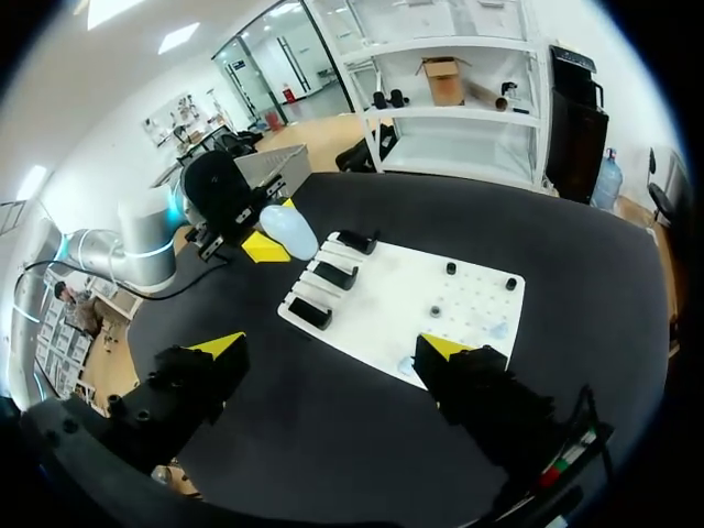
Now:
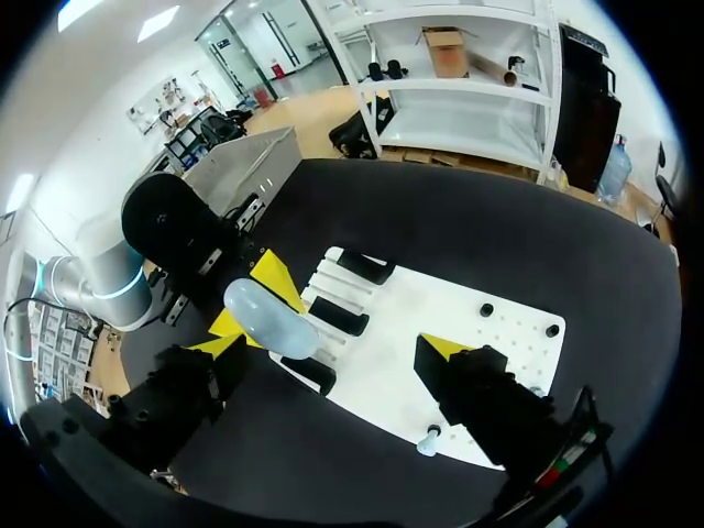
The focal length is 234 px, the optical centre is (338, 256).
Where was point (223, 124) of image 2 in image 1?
[235, 144]
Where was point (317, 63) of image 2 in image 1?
[326, 89]
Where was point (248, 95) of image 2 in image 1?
[259, 117]
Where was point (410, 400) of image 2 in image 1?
[391, 338]
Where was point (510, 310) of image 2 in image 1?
[472, 269]
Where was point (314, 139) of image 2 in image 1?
[322, 161]
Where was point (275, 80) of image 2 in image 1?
[286, 105]
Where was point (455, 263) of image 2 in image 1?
[427, 239]
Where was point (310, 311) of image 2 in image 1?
[314, 272]
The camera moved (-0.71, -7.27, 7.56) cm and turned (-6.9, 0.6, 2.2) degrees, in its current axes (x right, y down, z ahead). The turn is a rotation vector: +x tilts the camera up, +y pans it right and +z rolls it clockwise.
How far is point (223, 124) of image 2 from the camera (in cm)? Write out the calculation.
Same point in image 1: (235, 144)
Lens distortion: too large to triangulate
Estimated depth ≈ 200.5 cm
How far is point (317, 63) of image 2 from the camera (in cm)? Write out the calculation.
Same point in image 1: (326, 89)
Lens distortion: too large to triangulate
Estimated depth ≈ 271.2 cm
